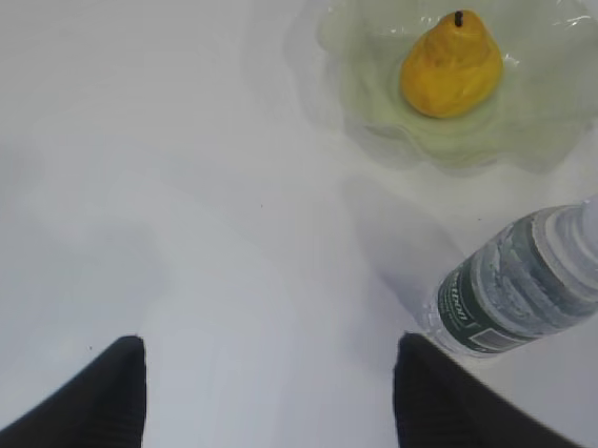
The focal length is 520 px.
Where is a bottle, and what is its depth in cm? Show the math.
Location: (526, 286)
Endpoints: (500, 231), (538, 338)
Apparent span = √((538 − 500)² + (338 − 231)²) = 114 px
Actual span ≈ 5.9 cm
Depth = focal length × actual span / apparent span = 520 × 5.9 / 114 = 26.9 cm
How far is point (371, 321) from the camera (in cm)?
36.3
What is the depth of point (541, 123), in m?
0.41
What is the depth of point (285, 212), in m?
0.39
